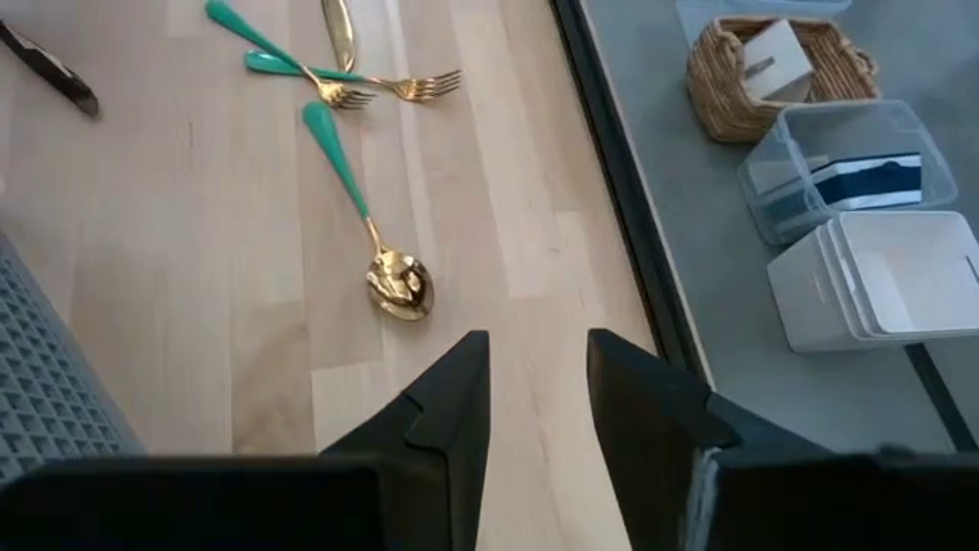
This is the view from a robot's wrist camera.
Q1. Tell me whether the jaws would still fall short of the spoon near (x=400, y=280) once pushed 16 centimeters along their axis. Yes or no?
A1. Yes.

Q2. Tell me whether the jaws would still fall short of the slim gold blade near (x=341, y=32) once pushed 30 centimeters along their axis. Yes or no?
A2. Yes.

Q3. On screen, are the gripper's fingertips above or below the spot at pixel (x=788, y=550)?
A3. Above.

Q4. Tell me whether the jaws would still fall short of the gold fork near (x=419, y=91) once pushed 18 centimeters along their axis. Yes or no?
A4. Yes.

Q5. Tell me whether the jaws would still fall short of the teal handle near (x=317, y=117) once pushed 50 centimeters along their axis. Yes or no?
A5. No.

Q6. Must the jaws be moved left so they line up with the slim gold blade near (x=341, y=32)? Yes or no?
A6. Yes.

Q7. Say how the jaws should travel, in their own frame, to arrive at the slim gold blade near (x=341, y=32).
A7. 13.6 centimeters to the left / 9.9 centimeters up / 37.3 centimeters forward.

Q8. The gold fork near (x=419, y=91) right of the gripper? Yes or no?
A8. No.

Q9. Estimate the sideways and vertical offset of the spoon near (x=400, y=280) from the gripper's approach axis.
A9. 6.9 centimeters to the left / 6.6 centimeters down.

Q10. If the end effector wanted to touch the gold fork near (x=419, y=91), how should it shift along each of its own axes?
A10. 6.7 centimeters to the left / 5.2 centimeters up / 34.3 centimeters forward.

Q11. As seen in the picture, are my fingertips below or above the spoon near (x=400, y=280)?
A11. Below.

